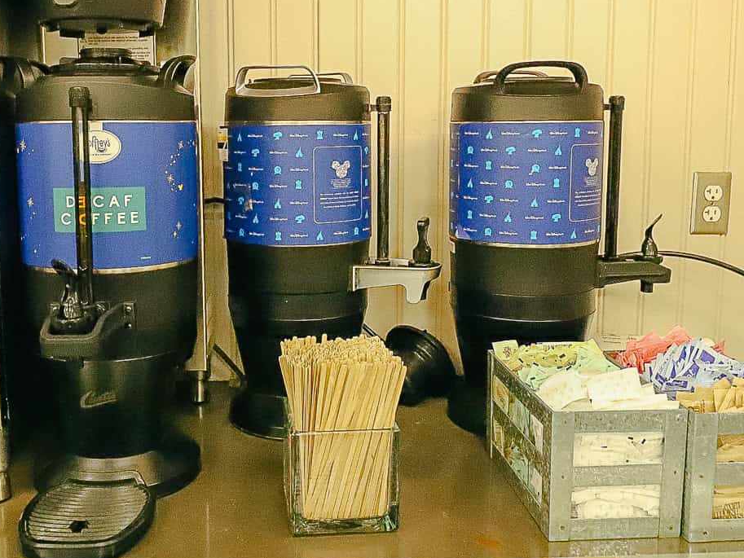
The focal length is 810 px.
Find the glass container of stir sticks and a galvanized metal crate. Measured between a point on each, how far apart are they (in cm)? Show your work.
Glass container of stir sticks: at (341, 436), depth ≈ 83.2 cm
Galvanized metal crate: at (552, 460), depth ≈ 81.9 cm
Offset across the image ≈ 21.3 cm
Depth offset = 83.2 − 81.9 = 1.3 cm
Straight-line distance = √(offset across the image² + depth offset²) = √(21.3² + 1.3²) = 21.3 cm
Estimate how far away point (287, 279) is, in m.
1.025
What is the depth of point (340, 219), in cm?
102.4
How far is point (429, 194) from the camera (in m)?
1.310
